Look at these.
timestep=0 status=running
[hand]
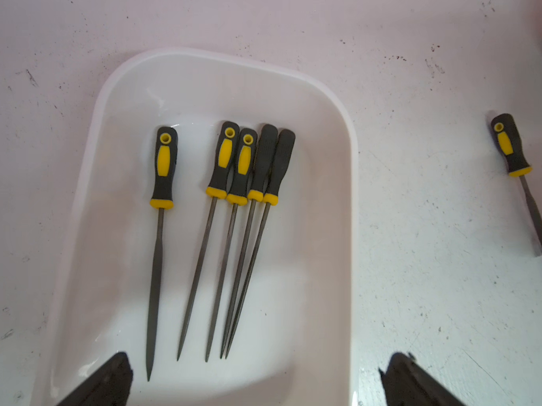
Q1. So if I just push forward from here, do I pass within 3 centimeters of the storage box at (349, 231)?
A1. no

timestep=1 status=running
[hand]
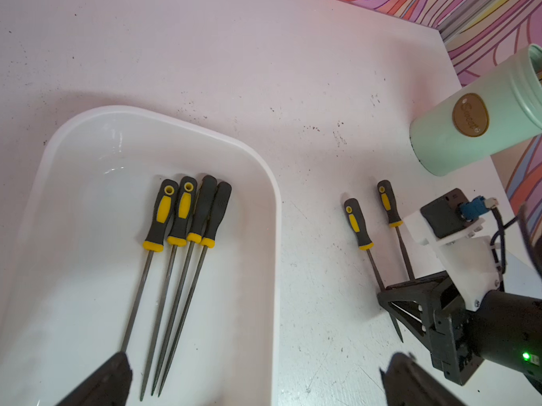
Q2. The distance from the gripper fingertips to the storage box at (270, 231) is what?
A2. 14.0 centimeters

